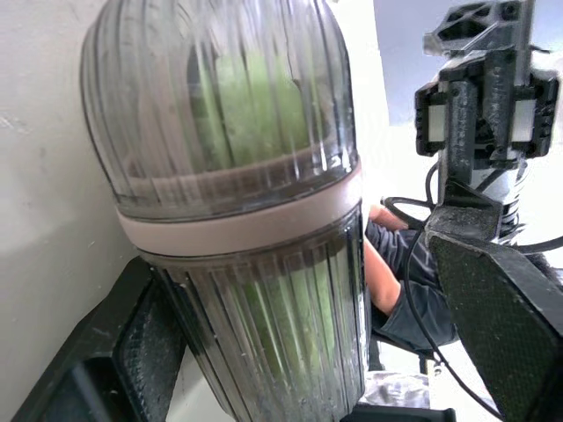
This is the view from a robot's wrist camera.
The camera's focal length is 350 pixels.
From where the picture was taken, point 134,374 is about 6 cm away.
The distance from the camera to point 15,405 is 6 cm.
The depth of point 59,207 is 7 cm.
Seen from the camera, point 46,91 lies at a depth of 7 cm.
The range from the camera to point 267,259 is 6 cm.
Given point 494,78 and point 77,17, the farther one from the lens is point 494,78.
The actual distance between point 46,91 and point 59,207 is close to 2 cm.
